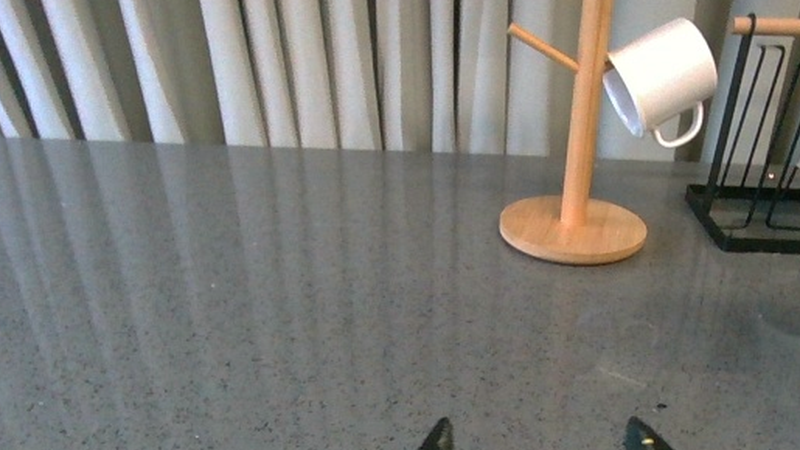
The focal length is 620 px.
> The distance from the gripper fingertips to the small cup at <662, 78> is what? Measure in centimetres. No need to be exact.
41
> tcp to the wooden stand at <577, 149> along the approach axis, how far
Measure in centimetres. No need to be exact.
41
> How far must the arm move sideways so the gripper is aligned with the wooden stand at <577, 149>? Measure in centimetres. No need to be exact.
right by 8
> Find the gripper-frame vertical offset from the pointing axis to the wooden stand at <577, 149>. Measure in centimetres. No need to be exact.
down by 8
